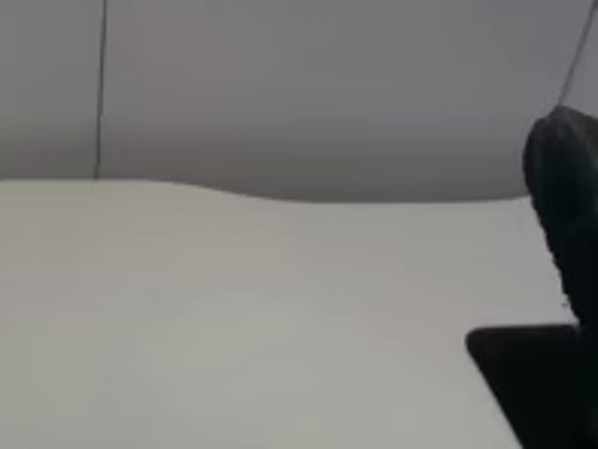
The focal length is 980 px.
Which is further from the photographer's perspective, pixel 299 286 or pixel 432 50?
pixel 432 50

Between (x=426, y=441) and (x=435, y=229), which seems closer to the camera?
(x=426, y=441)

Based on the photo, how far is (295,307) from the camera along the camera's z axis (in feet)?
2.432

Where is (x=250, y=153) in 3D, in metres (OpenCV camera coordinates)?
(-0.046, -0.064, 0.881)

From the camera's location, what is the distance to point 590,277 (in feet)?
0.388

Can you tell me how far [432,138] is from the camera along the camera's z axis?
2.988 ft

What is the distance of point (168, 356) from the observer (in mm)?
679

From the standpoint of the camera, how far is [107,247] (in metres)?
0.763

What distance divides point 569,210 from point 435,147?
31.55 inches

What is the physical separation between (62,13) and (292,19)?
18.8cm

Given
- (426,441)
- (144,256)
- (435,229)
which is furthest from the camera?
(435,229)

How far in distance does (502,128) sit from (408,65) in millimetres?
116

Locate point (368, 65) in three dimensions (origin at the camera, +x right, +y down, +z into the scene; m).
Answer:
(0.054, -0.135, 0.851)

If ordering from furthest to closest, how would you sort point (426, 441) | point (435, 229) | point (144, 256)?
point (435, 229), point (144, 256), point (426, 441)

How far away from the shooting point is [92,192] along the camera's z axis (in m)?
0.817

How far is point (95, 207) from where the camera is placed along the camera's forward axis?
0.802m

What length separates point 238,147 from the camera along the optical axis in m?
0.874

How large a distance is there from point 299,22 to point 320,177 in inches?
6.21

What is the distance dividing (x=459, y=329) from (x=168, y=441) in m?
0.244

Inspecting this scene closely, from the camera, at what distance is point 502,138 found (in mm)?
928

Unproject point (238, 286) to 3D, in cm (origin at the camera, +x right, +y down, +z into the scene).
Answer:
(-4.8, 4.6, 74.9)

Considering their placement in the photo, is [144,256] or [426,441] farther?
[144,256]

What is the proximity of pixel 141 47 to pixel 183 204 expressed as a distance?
0.136 metres
